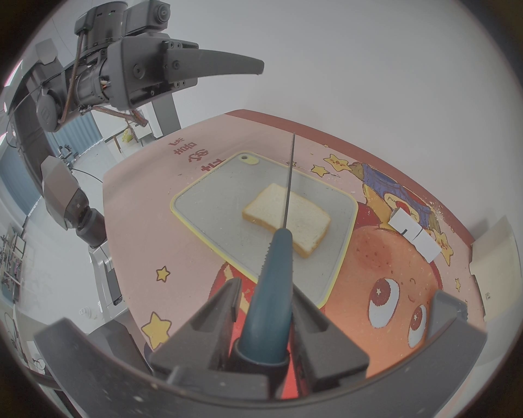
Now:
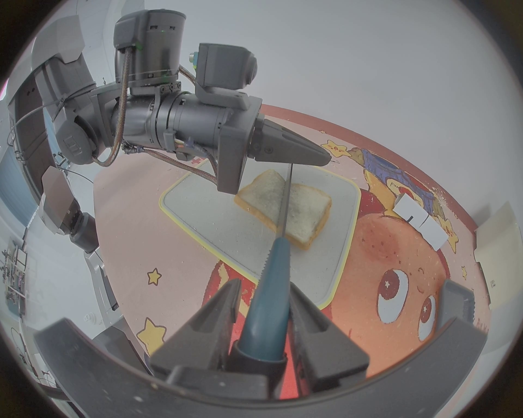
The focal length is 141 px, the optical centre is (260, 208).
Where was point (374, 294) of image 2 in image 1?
[365, 300]
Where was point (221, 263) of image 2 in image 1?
[226, 264]
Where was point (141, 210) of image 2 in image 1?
[152, 211]
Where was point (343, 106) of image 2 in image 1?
[346, 121]
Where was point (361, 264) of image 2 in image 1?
[355, 271]
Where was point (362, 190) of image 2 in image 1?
[359, 203]
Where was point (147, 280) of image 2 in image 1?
[155, 276]
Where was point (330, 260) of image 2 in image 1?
[326, 266]
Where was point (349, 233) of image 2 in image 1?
[345, 243]
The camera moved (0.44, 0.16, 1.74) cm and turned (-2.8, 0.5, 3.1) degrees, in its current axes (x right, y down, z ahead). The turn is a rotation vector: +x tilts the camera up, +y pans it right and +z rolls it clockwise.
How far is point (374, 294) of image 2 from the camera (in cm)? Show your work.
Same point in image 1: (365, 300)
Lens distortion: too large to triangulate
Depth ≈ 11.4 cm
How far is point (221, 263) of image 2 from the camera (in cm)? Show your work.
Same point in image 1: (226, 264)
Lens distortion: small
With the camera's turn undone = (226, 264) rotated by (2.8, -0.5, -3.1) degrees = (228, 258)
Parallax in x = 228 - 221 = 7 px, too small to triangulate
Depth ≈ 14.1 cm
